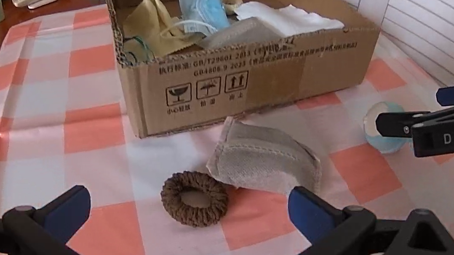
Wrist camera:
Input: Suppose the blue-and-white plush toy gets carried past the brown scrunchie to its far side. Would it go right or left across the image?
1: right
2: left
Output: 2
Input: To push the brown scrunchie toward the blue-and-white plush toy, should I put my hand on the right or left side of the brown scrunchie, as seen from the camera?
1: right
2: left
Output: 2
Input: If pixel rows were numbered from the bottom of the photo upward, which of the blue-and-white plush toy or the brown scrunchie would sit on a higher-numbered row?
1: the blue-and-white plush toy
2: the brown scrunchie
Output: 1
